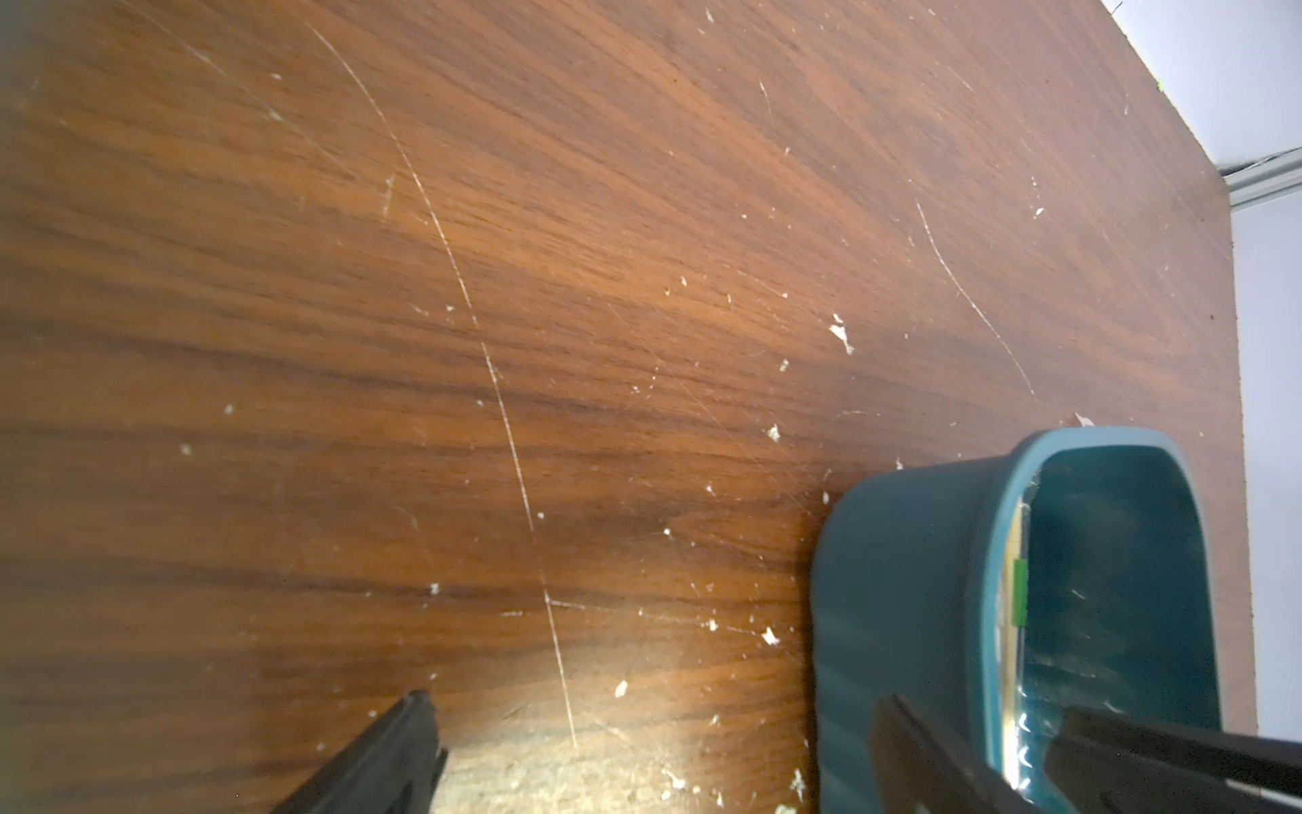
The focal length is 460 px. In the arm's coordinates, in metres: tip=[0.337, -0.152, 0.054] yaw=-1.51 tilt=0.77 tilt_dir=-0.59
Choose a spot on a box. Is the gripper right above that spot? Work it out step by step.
Box: pixel (895, 564)
Where the gripper would land: (584, 647)
Offset right in the picture ≈ 0.073 m
Offset up in the picture ≈ 0.021 m
Picture right, in the arm's axes = (cos(yaw), sin(yaw)) = (cos(-1.51), sin(-1.51)) = (0.061, -0.998)
Picture up, in the arm's axes = (-sin(yaw), cos(yaw)) = (0.998, 0.061)
Move = offset right × picture right + offset up × picture up = 0.073 × (0.061, -0.998) + 0.021 × (0.998, 0.061) = (0.025, -0.072) m
Goal = tip + move = (0.337, -0.152) + (0.025, -0.072) = (0.362, -0.224) m
Length of the move = √(0.025² + (-0.072)²) = 0.076 m
Lined up (within 0.02 m)? 0.076 ≥ 0.02, so no
